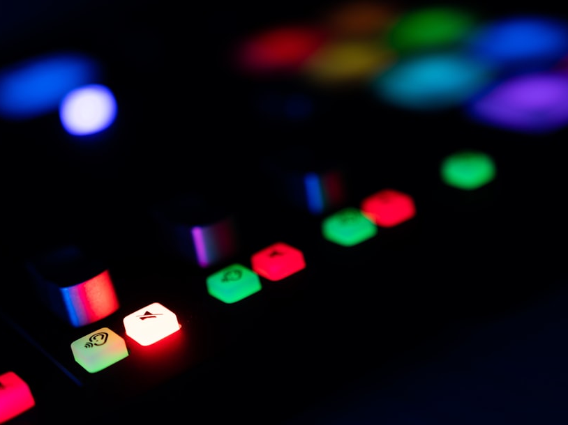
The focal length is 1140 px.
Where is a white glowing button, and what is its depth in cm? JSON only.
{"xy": [151, 324], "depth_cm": 22.0}
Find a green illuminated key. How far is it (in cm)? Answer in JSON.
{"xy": [99, 350], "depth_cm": 21.5}
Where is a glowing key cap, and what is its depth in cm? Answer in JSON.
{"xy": [3, 398], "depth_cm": 20.6}
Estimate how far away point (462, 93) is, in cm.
28.2
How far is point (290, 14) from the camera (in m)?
0.29
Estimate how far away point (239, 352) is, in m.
0.22
